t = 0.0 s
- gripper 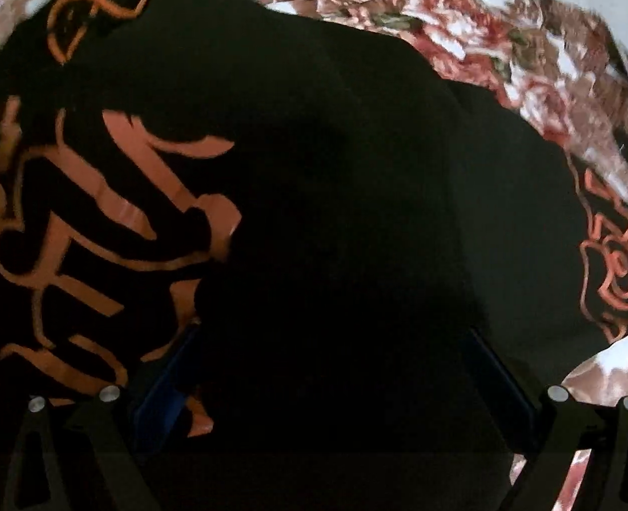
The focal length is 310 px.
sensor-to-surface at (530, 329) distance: 0.148 metres
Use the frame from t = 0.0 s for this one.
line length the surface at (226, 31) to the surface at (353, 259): 0.161 metres
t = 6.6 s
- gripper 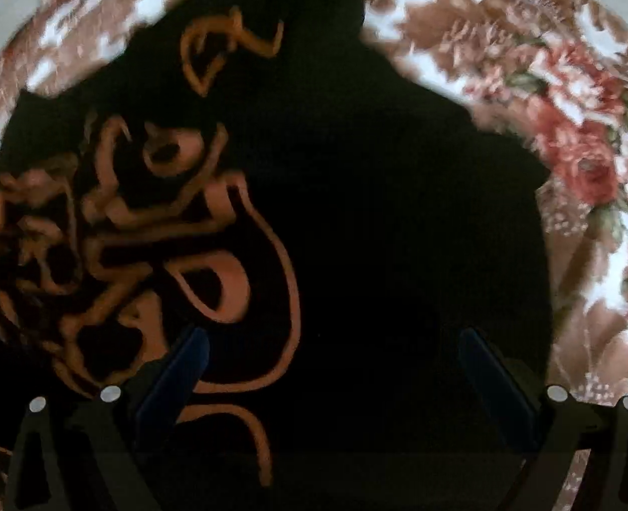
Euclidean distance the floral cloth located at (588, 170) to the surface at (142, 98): 0.429 metres
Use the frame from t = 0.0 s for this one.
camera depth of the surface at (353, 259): 0.126 metres
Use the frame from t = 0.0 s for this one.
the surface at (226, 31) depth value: 0.150 metres
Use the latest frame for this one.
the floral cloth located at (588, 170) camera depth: 0.205 metres
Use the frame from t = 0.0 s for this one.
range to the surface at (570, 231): 0.182 metres
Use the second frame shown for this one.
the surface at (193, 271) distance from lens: 0.164 metres
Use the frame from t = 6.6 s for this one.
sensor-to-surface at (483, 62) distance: 0.241 metres
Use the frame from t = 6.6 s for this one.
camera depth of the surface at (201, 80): 0.209 metres
